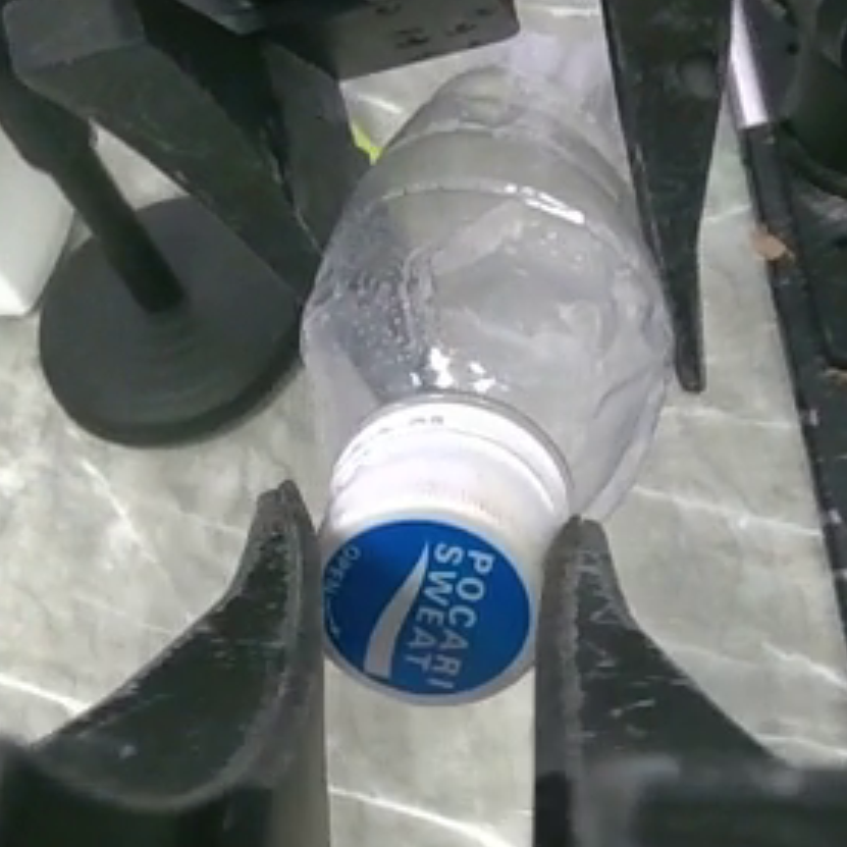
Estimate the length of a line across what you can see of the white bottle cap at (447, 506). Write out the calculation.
True span ≈ 3.6 cm
Endpoints: (400, 695), (474, 401)
Span in pixels = √((474 - 400)² + (695 - 401)²) = 303 px
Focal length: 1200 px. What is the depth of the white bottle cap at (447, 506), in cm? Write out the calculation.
Depth = focal length · true span / span in pixels = 1200 · 3.6 / 303 = 14.3 cm
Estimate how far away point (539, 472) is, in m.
0.147
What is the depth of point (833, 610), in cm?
39.1
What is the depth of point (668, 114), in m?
0.190
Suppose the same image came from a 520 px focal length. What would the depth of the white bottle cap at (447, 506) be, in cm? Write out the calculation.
Depth = focal length · true span / span in pixels = 520 · 3.6 / 303 = 6.2 cm
